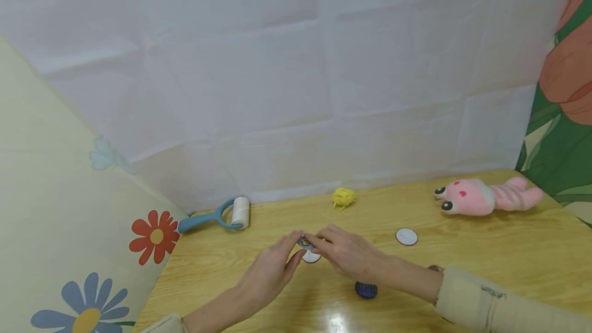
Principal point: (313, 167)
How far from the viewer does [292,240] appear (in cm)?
38.0

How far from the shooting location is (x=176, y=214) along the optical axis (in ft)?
2.175

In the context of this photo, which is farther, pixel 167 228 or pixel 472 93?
pixel 167 228

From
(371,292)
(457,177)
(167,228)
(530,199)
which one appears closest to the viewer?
(371,292)

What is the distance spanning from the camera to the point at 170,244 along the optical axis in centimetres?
61.3

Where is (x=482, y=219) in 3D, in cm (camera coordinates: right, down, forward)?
(41.1, 14.0, 54.7)

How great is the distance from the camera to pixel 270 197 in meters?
0.706

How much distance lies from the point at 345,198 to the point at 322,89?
0.323 metres

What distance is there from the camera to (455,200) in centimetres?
54.6

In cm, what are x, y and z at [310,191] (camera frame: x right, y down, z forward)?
(-0.9, 8.3, 69.2)

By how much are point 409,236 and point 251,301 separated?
393 mm

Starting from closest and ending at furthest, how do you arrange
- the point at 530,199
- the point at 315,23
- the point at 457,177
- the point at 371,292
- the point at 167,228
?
the point at 315,23 < the point at 371,292 < the point at 530,199 < the point at 167,228 < the point at 457,177

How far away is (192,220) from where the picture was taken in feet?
2.112

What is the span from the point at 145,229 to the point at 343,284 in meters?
0.487

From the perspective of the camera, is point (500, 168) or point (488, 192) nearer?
point (488, 192)

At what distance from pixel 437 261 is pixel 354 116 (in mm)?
402

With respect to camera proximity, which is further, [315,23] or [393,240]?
[393,240]

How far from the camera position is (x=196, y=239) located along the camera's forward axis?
64.5 cm

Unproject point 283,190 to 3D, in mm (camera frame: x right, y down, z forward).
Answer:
(-91, 79, 693)

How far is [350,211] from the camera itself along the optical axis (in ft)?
2.077

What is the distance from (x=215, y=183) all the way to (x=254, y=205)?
136 millimetres

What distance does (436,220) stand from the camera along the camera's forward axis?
22.47 inches

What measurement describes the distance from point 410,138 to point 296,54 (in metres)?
0.358
